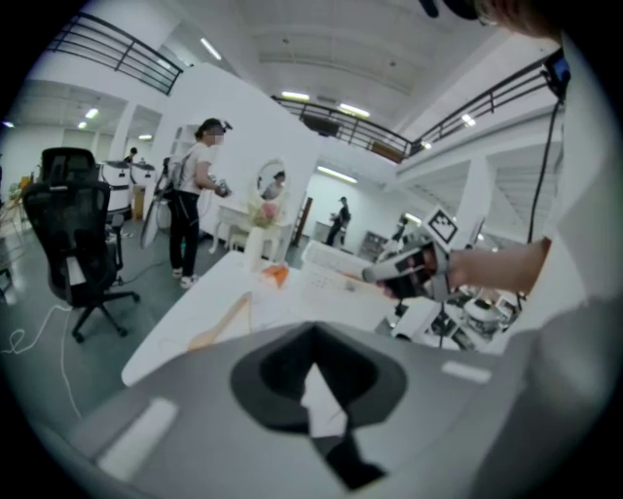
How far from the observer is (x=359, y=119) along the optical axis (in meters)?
2.74

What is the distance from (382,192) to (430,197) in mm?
1435

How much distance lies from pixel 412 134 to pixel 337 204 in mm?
3448

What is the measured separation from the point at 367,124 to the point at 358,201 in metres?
2.12

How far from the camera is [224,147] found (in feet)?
6.11

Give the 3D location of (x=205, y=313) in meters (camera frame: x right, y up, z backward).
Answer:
(-0.306, -0.180, -0.345)

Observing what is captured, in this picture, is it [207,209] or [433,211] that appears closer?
[433,211]

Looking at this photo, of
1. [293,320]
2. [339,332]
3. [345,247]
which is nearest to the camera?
[339,332]

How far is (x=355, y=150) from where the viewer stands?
119.62 inches

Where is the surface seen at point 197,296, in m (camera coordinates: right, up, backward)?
(-0.364, -0.146, -0.378)

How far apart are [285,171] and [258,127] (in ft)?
2.83

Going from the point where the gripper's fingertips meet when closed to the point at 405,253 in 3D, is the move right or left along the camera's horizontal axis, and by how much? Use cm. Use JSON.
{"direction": "right", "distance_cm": 14.8}

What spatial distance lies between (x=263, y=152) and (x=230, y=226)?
122.9 centimetres

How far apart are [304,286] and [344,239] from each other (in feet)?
12.20

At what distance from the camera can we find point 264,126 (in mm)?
1750

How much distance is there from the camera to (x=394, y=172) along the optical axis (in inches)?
121.95

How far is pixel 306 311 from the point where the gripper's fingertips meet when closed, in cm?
38.5

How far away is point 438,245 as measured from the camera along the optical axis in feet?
0.65

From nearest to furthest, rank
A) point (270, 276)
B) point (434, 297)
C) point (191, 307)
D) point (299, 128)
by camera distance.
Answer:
point (434, 297), point (191, 307), point (270, 276), point (299, 128)

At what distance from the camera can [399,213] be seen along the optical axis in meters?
4.22

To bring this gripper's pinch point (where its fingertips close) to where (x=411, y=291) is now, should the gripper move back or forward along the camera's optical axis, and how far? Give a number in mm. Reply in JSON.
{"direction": "forward", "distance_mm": 144}

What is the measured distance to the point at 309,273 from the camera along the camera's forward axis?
0.42 m

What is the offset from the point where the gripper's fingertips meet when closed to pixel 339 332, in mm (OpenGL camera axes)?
(8, 1, 25)

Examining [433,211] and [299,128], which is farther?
[299,128]

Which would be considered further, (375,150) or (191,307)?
(375,150)

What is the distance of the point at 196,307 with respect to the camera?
0.34m

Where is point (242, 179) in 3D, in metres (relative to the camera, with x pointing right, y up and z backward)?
(-1.079, 1.083, -1.997)
